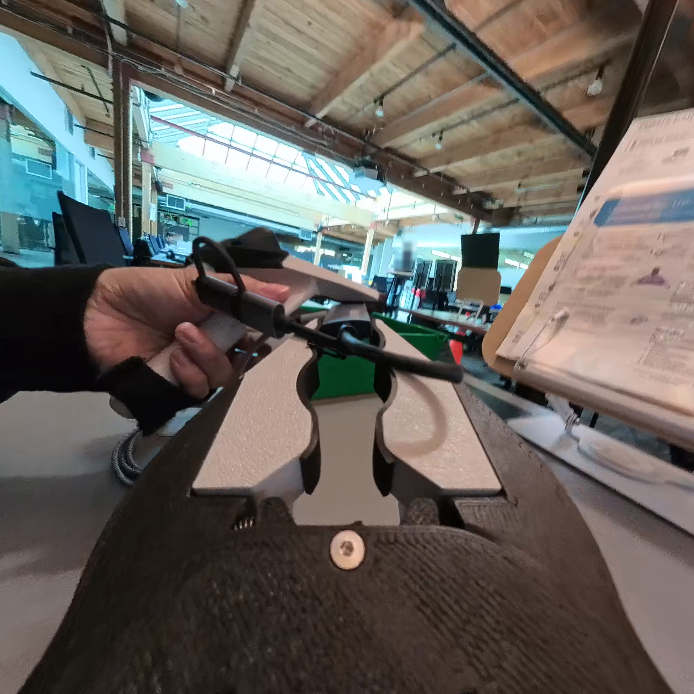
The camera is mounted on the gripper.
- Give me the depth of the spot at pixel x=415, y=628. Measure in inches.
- The spot at pixel x=415, y=628 sits about 1.6in away.
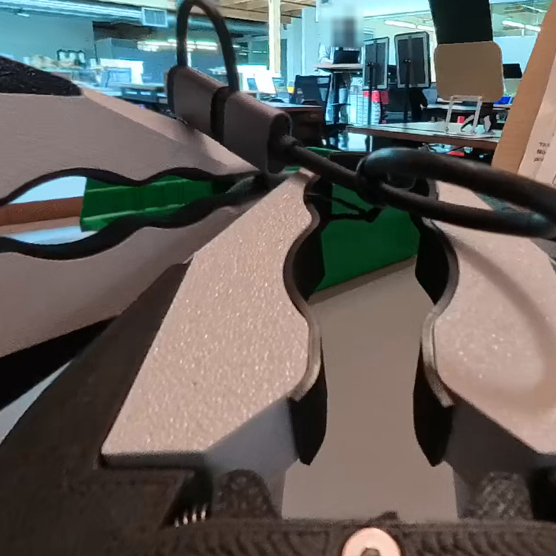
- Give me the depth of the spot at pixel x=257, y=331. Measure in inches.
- The spot at pixel x=257, y=331 sits about 3.3in away.
